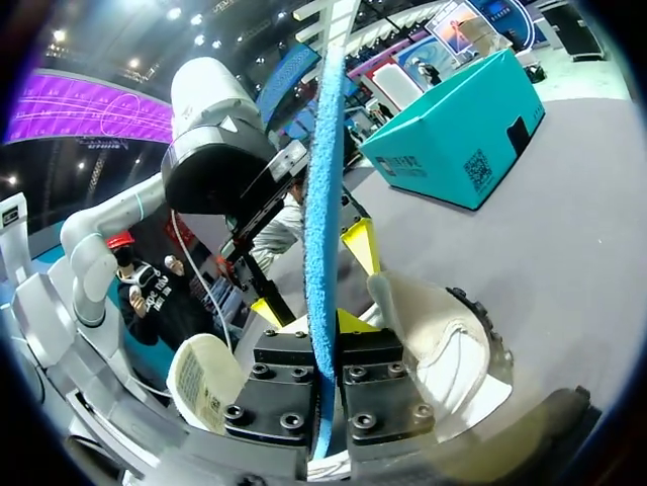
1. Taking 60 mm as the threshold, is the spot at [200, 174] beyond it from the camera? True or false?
true
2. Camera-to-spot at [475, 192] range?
roughly 226 mm
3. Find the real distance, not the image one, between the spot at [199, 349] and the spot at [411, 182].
roughly 418 mm
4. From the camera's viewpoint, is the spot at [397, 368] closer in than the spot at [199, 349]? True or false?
true
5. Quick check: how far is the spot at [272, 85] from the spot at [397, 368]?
roughly 8215 mm
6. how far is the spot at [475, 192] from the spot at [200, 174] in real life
roughly 295 mm
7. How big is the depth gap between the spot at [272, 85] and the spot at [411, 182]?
roughly 5683 mm
